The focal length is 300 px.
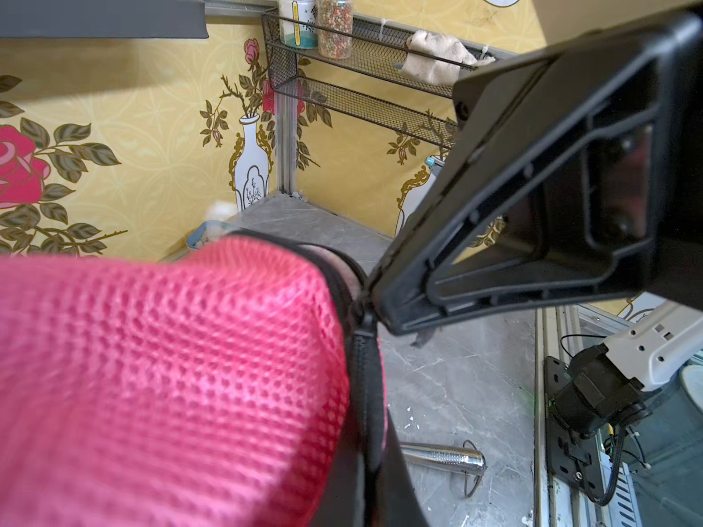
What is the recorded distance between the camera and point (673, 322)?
1.083ft

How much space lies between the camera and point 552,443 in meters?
0.431

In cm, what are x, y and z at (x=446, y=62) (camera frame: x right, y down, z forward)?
(15.5, -30.7, 46.5)

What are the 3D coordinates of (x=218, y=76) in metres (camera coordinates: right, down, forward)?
(-0.266, -0.354, 0.594)

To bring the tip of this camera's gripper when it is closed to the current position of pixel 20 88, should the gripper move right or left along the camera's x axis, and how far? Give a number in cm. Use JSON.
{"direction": "left", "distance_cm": 40.4}

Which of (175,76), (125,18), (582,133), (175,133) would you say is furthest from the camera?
(175,133)

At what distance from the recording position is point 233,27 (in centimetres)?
58.1

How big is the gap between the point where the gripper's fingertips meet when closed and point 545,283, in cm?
6.8

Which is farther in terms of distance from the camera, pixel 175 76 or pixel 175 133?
pixel 175 133

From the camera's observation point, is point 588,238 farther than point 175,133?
No

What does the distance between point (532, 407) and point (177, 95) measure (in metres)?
0.797

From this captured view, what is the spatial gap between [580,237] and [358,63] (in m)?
0.587

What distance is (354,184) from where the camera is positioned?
0.811 metres

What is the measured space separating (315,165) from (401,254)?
819mm

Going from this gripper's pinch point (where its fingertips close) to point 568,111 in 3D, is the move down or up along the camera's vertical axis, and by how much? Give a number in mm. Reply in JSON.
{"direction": "up", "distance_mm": 79}

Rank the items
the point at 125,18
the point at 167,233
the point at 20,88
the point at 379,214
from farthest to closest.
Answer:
the point at 379,214 > the point at 167,233 > the point at 20,88 > the point at 125,18

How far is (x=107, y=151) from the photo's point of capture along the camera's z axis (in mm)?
473

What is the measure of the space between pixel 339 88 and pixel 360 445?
2.435 feet

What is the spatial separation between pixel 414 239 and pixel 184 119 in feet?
2.114

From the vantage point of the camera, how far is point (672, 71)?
57 mm

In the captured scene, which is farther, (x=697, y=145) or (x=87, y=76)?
(x=87, y=76)

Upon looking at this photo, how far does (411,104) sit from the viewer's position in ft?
2.075

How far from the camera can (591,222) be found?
81mm

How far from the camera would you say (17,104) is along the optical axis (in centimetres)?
37.1

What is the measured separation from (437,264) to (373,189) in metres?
0.746

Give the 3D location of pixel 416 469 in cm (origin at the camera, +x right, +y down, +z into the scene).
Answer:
(8.8, 25.6, 39.5)

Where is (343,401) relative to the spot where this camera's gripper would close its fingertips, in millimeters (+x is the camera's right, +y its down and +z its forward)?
(-6, -10, -8)
